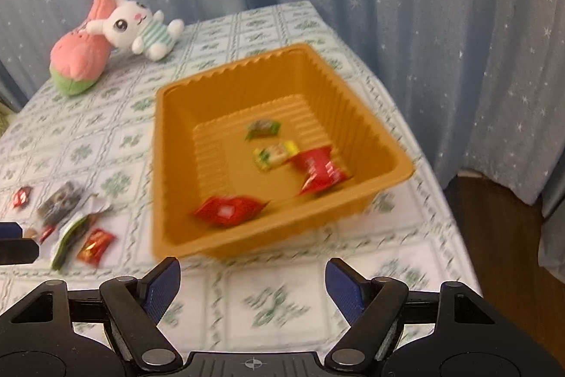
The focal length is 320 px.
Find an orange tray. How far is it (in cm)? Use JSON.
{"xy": [202, 159], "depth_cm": 39.1}
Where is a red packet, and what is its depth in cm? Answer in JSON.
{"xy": [226, 211], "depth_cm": 29.4}
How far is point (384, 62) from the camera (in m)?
0.835
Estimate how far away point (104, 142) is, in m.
0.478
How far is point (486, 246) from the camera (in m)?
0.931
